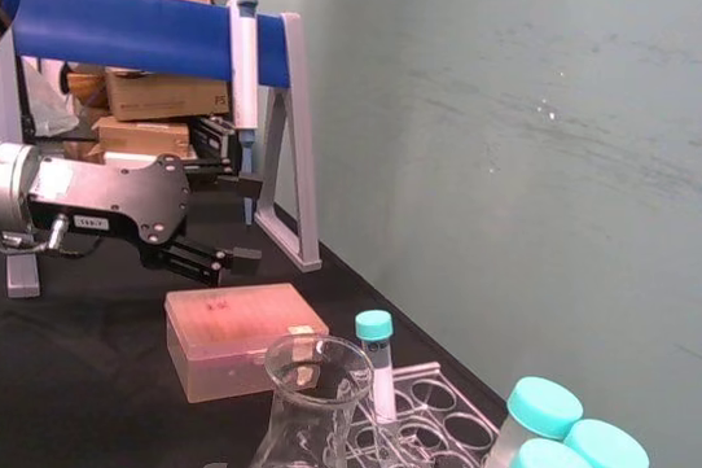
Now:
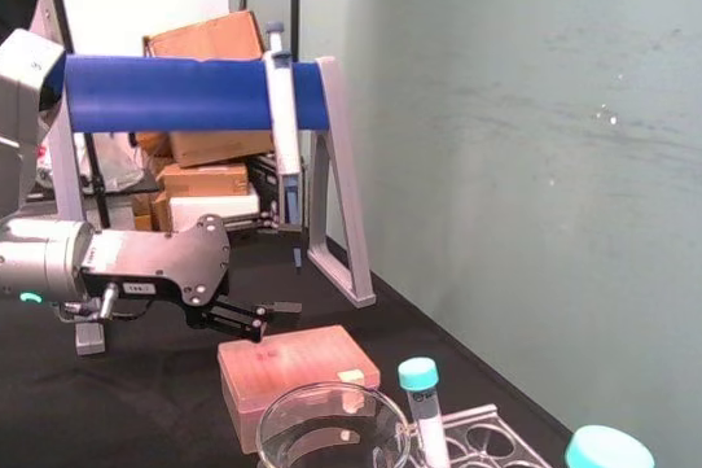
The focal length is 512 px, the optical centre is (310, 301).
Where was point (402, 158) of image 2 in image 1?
[349, 134]
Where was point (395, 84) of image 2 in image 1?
[348, 58]
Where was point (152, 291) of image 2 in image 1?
[105, 226]
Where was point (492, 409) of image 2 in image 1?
[436, 366]
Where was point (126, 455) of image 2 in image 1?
[64, 399]
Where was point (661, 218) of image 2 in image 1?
[585, 210]
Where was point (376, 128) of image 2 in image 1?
[325, 101]
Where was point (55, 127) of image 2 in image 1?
[0, 45]
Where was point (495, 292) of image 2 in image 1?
[429, 271]
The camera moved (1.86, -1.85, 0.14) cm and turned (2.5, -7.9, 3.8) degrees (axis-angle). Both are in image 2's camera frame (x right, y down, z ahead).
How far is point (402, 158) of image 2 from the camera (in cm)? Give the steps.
Match in image 1: (349, 134)
Lens distortion: small
Without the rotation = (349, 134) rotated by (-2.5, 7.9, -3.8) degrees = (410, 151)
Disparity in x = 410 - 402 = 8 px, too small to triangulate
Depth by eye ≈ 125.3 cm
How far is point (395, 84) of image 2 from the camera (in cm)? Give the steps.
Match in image 1: (348, 58)
Lens distortion: small
Without the rotation = (348, 58) rotated by (-2.5, 7.9, -3.8) degrees = (403, 77)
Disparity in x = 403 - 395 = 8 px, too small to triangulate
Depth by eye ≈ 122.0 cm
